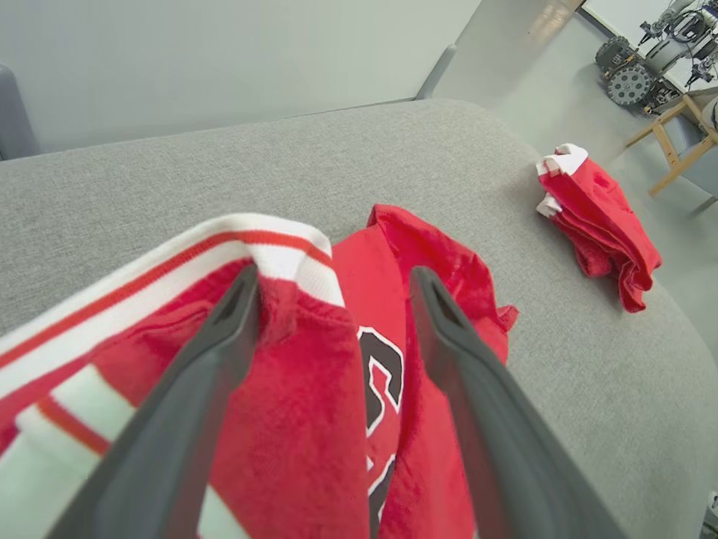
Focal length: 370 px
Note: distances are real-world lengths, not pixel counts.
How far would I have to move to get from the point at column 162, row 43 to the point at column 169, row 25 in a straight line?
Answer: 2.5 cm
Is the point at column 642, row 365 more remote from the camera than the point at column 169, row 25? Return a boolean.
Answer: False
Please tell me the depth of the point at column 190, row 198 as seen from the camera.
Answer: 24.2 cm
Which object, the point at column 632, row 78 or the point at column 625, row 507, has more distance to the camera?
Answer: The point at column 632, row 78
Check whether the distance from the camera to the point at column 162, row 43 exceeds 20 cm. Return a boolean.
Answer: True
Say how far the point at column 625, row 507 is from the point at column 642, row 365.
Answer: 15.0 cm
